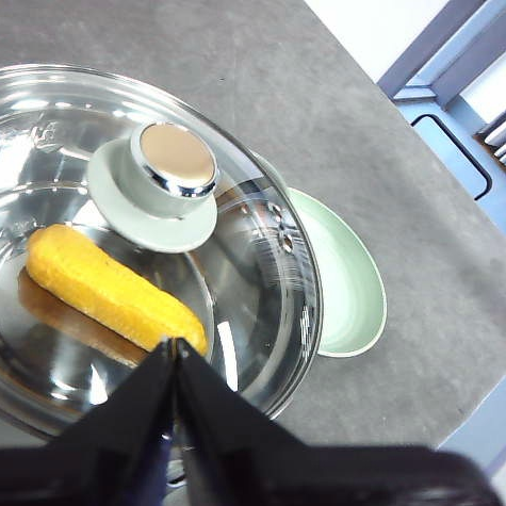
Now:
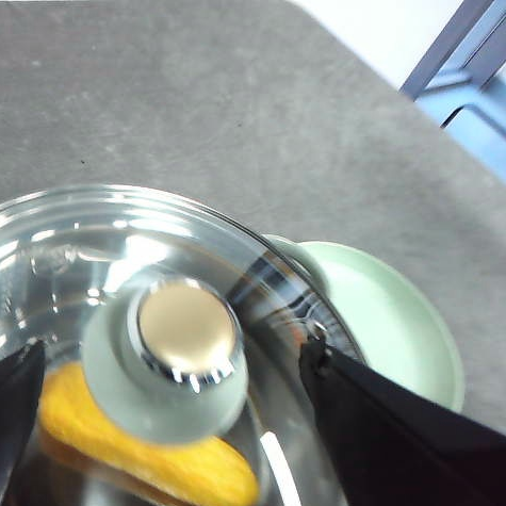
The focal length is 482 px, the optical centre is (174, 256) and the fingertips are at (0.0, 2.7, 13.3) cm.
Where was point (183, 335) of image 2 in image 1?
[175, 160]
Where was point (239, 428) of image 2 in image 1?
[193, 300]
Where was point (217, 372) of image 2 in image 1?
[199, 190]
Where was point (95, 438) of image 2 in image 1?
[75, 280]
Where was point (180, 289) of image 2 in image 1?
[175, 129]
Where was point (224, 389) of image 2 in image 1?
[197, 215]
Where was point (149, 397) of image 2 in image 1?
[138, 210]
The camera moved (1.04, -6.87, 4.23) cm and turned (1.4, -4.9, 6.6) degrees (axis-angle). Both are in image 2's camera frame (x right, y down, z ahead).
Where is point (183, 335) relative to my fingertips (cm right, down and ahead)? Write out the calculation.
Same point in image 1: (175, 160)
Lens distortion: small
Corrected for the turn = (175, 160) rotated by (-1.4, 4.9, -6.6) degrees = (206, 170)
Parallax in y = 170 - 335 = -165 px
Pixels from centre = 170 - 256 = -86 px
Depth = (focal length * move down - pixels from centre * move ahead) / parallax = (482 * (-6.87) - (-86) * 4.23) / (-165) = (-3311.34 - (-363.78)) / (-165) = -2947.56 / (-165) = 17.9 cm
Right of the camera = (x - centre x) * depth / focal length = (183 - 174) * 17.9 / 482 = 0.3 cm
Down from the camera = (y - centre y) * depth / focal length = (335 - 256) * 17.9 / 482 = 2.9 cm
From the fingertips = (right, down, depth) - fingertips = (0.3, 2.9, 17.9) - (0.0, 2.7, 13.3) = (0.3, 0.2, 4.6) cm
If I closed now, would that point be between the fingertips? no
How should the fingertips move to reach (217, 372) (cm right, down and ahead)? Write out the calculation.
Same point in image 1: (199, 190)
Lens distortion: small
Corrected for the turn = (199, 190) rotated by (-1.4, 4.9, -6.6) degrees = (233, 197)
Parallax in y = 197 - 372 = -175 px
Pixels from centre = 197 - 256 = -59 px
Depth = (focal length * move down - pixels from centre * move ahead) / parallax = (482 * (-6.87) - (-59) * 4.23) / (-175) = (-3311.34 - (-249.57)) / (-175) = -3061.77 / (-175) = 17.5 cm
Right of the camera = (x - centre x) * depth / focal length = (217 - 174) * 17.5 / 482 = 1.6 cm
Down from the camera = (y - centre y) * depth / focal length = (372 - 256) * 17.5 / 482 = 4.2 cm
From the fingertips = (right, down, depth) - fingertips = (1.6, 4.2, 17.5) - (0.0, 2.7, 13.3) = (1.6, 1.5, 4.2) cm
If I closed now, would that point be between the fingertips? no
